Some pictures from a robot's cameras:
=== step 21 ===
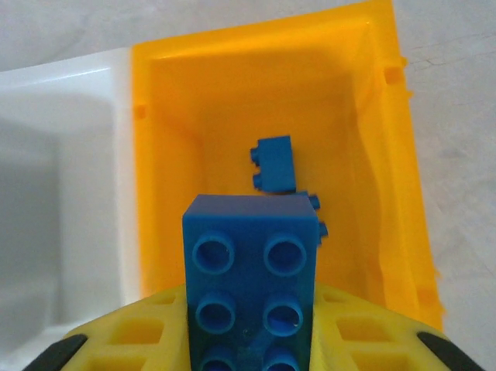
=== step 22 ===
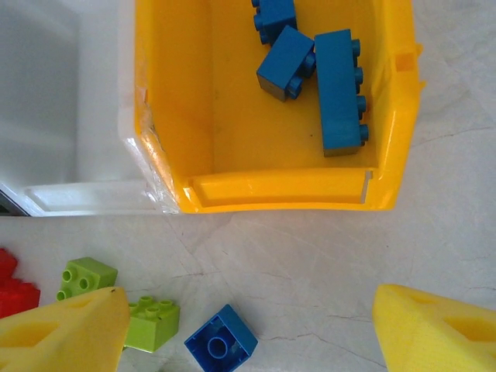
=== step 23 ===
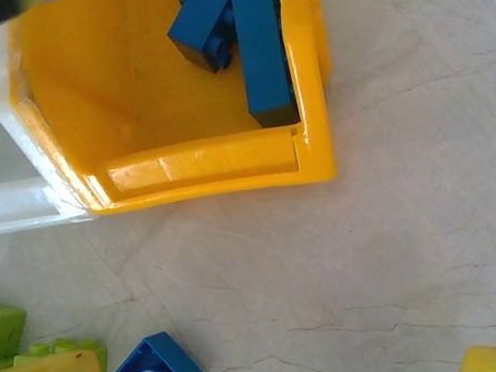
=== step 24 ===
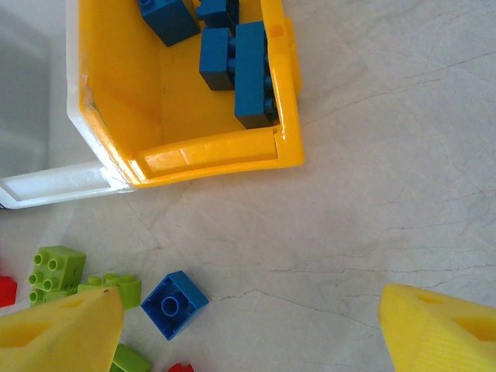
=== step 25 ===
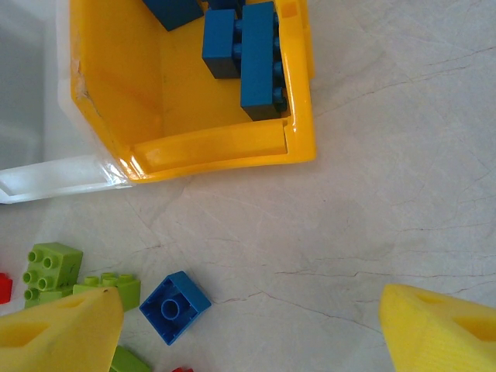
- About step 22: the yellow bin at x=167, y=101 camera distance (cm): 15.4
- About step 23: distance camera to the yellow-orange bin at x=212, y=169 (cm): 19.3
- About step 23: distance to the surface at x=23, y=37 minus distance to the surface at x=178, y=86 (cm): -6.2
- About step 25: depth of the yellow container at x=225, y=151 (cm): 17.7
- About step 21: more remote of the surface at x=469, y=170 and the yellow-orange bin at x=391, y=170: surface at x=469, y=170
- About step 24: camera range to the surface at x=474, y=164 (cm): 18.5
